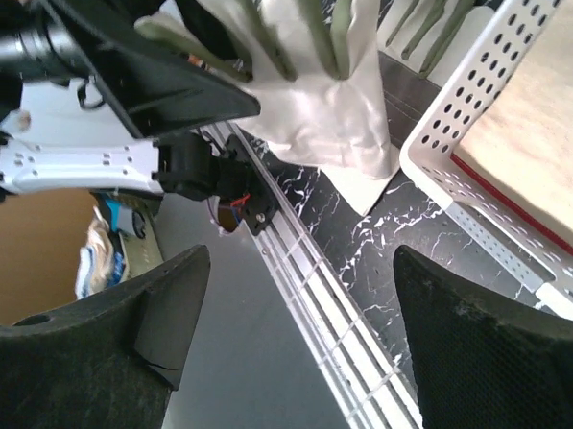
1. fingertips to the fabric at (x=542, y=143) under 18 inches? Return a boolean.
True
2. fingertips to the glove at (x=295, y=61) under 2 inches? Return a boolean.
False
